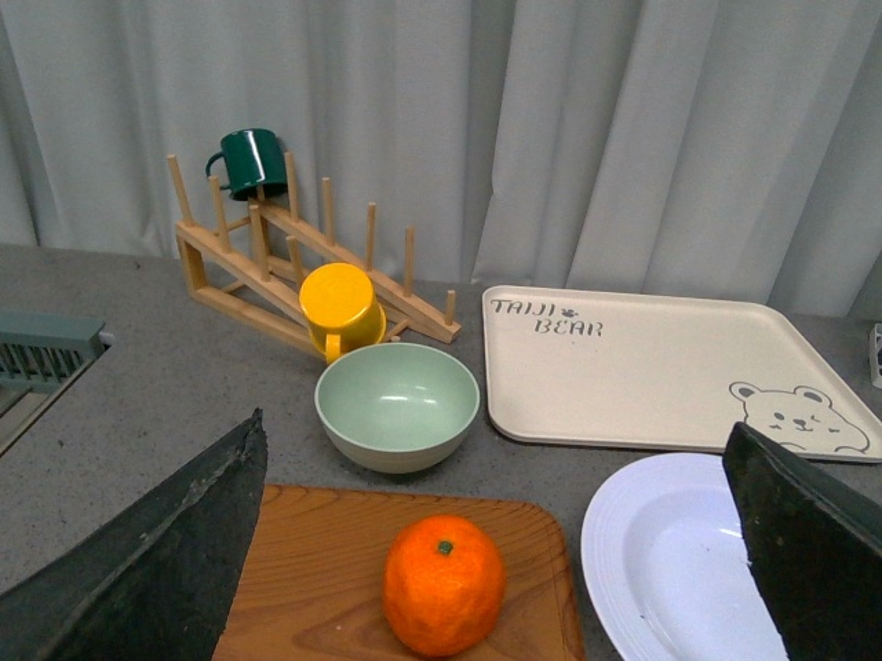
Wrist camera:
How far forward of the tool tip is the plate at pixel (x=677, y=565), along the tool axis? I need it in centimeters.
18.3 centimeters

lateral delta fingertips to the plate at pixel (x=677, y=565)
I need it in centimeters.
Right 16.2 centimeters

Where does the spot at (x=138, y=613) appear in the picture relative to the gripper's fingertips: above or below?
Below

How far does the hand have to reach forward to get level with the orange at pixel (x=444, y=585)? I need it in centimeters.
11.2 centimeters

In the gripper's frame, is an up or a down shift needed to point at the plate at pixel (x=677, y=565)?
Down

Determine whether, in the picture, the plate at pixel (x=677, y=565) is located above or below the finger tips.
Below

